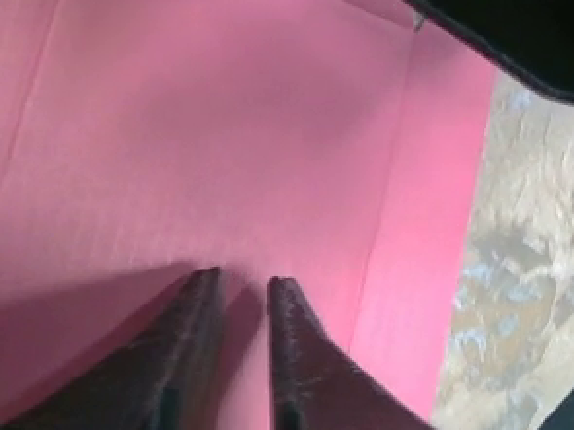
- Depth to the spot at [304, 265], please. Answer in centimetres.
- 16.3 cm
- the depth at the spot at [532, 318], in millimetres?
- 195 mm
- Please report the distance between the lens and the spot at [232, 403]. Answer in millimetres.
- 155 mm
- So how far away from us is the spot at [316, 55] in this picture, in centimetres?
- 16.5 cm
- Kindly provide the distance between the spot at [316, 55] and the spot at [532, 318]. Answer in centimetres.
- 8.8 cm
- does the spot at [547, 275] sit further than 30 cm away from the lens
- no
